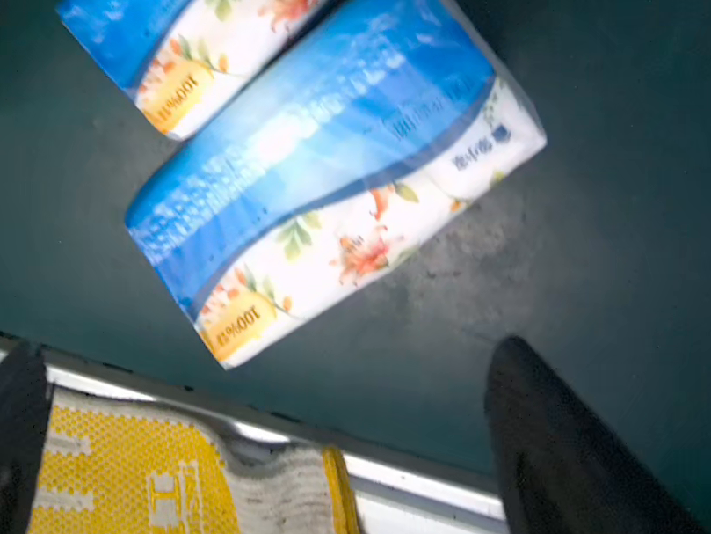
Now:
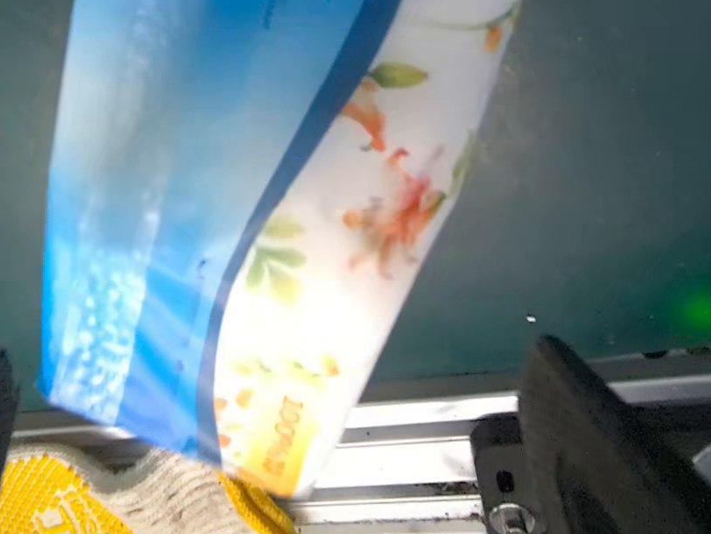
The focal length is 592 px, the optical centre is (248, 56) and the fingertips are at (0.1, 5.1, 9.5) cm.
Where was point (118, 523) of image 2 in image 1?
[224, 508]
